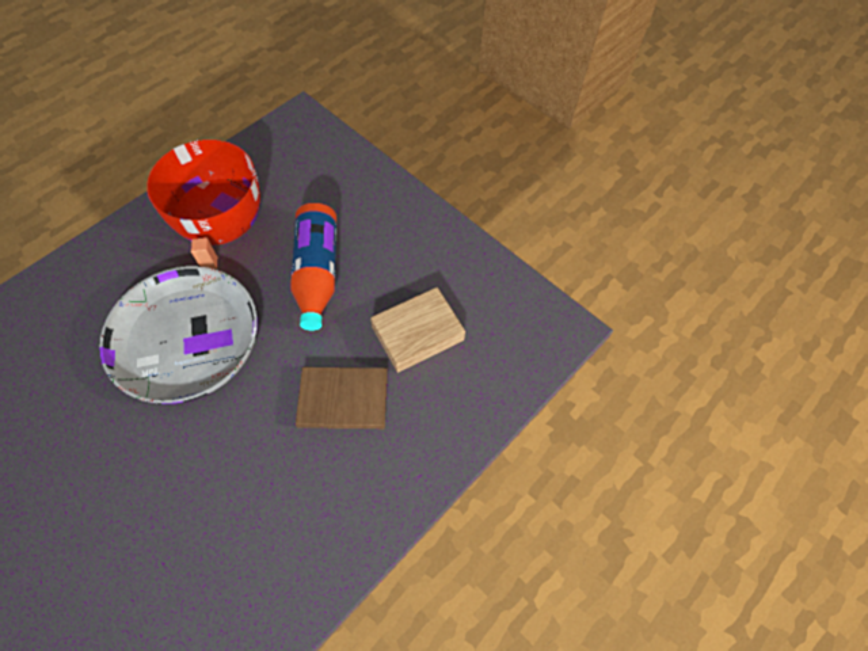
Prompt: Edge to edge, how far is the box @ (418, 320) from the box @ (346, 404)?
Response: 1.3 centimeters

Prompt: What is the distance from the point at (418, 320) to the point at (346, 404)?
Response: 15.9 centimeters

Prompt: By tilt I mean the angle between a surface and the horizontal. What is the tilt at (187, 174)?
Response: 78 deg

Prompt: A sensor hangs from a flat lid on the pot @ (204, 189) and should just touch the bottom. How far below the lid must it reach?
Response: 7.8 centimeters

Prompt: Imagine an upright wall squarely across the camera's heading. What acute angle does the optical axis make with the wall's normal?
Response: 62 deg

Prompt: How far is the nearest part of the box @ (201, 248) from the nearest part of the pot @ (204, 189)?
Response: 1.2 centimeters

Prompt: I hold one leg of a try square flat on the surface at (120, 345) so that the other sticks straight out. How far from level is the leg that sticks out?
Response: 66 deg

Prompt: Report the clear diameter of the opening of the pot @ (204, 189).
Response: 15.9 centimeters

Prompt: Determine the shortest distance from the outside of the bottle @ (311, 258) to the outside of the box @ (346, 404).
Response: 5.8 centimeters

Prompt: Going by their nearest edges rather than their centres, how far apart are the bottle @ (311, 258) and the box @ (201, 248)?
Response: 12.5 centimeters

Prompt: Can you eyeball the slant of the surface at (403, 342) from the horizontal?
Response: 0 deg

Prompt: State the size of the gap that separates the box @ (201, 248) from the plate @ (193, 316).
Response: 0.9 centimeters

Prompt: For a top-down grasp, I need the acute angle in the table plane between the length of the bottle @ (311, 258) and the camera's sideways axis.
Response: 87 deg

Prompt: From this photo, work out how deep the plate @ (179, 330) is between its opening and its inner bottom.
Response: 2.2 centimeters

